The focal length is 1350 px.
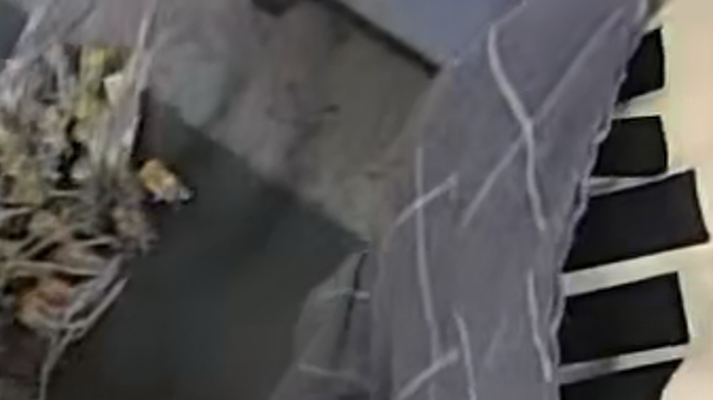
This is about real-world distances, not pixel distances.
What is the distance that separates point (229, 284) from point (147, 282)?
88 mm

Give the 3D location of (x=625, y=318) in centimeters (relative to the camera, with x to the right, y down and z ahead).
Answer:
(5.1, 2.3, 26.5)

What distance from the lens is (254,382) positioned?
141.4cm

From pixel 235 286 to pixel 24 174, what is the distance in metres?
0.254

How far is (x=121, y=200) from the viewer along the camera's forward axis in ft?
4.656

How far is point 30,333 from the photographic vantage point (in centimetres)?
134.6

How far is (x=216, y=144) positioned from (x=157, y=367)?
0.864ft

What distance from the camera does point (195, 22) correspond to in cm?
157.1

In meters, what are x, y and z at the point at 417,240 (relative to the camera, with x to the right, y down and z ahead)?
(0.014, 0.009, 0.315)

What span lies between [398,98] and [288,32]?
157mm

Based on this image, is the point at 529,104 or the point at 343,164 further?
the point at 343,164

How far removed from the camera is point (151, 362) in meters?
1.404

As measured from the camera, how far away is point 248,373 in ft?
4.646

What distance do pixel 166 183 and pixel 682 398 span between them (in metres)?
1.228

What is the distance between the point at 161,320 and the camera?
141.4cm

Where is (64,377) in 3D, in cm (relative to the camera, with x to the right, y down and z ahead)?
(-29.9, 18.3, 137.5)

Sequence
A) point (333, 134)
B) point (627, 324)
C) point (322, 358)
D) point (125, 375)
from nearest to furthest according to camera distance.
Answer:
1. point (627, 324)
2. point (322, 358)
3. point (125, 375)
4. point (333, 134)

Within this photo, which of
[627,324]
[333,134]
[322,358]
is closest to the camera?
[627,324]

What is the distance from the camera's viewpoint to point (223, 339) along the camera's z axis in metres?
1.419

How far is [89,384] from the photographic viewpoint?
1.382 m

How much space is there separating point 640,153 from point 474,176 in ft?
0.151

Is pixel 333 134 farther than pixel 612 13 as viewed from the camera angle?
Yes
